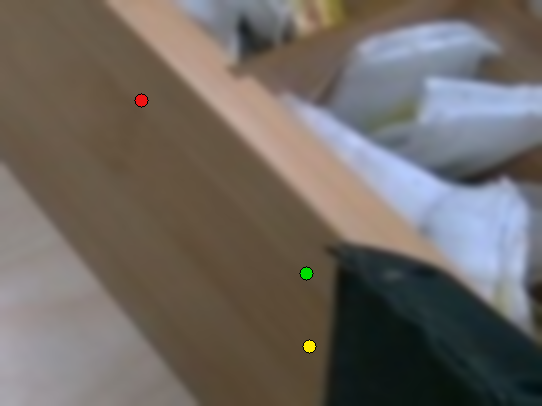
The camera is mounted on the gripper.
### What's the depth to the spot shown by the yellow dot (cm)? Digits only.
17.1

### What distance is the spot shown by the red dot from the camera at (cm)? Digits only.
18.0

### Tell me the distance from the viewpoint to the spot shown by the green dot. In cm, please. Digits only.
16.3

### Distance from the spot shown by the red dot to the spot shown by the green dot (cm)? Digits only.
4.9

